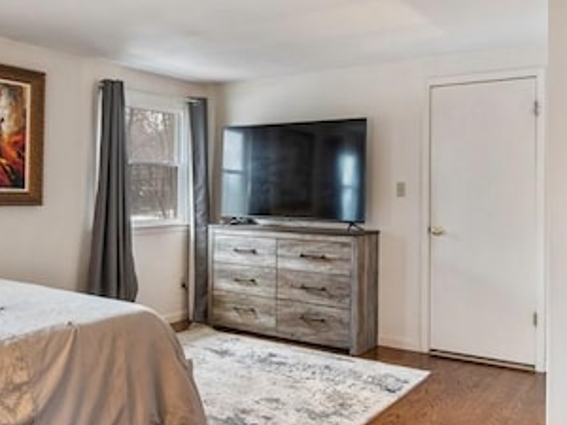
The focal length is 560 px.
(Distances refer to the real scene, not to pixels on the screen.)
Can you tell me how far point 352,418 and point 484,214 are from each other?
178cm

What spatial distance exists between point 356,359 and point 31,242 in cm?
236

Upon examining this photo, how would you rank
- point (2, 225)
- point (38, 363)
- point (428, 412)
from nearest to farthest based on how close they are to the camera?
point (38, 363) → point (428, 412) → point (2, 225)

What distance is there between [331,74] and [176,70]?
50.1 inches

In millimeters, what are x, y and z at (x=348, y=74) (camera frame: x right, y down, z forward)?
(522, -1106, 4462)

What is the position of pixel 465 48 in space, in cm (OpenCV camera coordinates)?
(125, -112, 379)

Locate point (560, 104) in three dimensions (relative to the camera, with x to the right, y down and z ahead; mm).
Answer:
(1100, -430, 2212)

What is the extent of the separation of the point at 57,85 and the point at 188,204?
1543 millimetres

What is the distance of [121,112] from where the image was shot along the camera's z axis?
14.0 feet

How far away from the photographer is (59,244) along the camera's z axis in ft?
13.3

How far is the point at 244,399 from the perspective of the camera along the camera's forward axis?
3.16 meters

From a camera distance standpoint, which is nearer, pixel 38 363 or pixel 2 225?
pixel 38 363

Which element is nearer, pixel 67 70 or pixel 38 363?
pixel 38 363

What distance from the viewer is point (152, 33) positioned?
349 cm

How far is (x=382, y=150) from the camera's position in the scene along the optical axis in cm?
433

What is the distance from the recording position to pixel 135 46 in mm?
3829

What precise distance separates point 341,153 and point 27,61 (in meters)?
2.29

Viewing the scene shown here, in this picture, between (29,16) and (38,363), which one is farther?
(29,16)

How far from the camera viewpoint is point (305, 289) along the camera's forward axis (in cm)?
428

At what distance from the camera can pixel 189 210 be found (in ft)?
16.5

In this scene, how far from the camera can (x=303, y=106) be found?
4.69 metres

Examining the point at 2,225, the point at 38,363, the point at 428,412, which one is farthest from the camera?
the point at 2,225

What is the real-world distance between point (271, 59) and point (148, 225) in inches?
66.7
